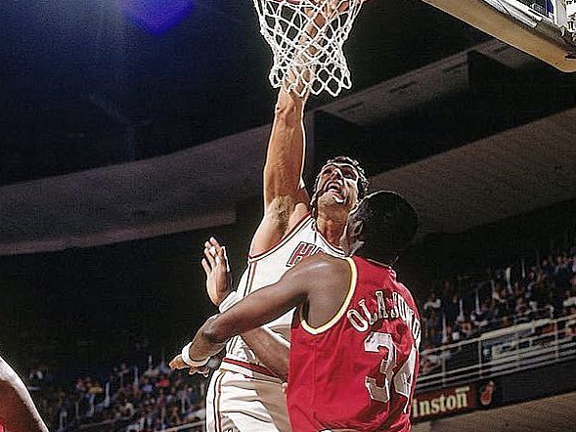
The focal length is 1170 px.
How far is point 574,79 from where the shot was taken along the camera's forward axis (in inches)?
570

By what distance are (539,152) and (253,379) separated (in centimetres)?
1169

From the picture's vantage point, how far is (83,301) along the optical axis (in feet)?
68.8

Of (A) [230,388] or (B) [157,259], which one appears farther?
(B) [157,259]

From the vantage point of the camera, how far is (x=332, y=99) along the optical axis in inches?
636

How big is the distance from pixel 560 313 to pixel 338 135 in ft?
14.0

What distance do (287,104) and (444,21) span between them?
9845 millimetres

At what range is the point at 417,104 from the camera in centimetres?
1644

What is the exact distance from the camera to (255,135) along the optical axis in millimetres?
16955

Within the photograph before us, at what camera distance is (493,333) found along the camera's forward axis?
13.7m

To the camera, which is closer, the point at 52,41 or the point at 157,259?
the point at 52,41

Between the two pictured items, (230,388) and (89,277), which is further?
(89,277)

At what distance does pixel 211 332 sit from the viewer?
3500mm

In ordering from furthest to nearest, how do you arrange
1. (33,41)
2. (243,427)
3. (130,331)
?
(130,331) > (33,41) > (243,427)

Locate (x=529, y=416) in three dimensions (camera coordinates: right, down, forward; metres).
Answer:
(2.91, 2.42, 14.08)

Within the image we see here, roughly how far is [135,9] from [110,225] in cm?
599

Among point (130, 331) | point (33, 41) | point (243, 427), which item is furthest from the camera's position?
point (130, 331)

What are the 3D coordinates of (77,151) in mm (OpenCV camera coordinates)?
(-3425, -1044, 19137)

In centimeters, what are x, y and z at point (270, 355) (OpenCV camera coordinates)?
(-6, 48, 404)

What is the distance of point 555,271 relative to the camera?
1476 centimetres

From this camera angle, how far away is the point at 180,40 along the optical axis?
16493 millimetres

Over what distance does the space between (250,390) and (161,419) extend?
12.3m

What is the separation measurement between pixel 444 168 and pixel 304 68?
36.0 ft
